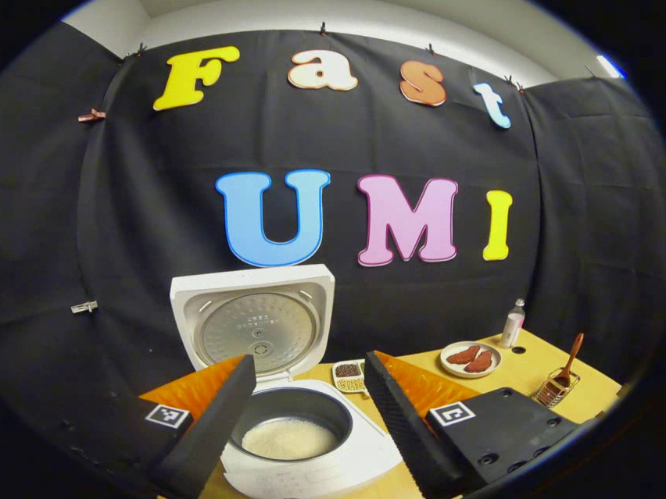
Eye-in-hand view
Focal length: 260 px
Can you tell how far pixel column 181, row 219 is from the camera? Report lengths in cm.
64.1 cm
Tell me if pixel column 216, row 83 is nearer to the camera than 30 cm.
no
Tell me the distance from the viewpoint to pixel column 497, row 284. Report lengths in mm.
750 mm
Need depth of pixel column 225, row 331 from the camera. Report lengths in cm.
33.2 cm
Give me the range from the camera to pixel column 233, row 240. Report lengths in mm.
670 mm
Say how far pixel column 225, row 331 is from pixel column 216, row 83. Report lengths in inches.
33.0 in
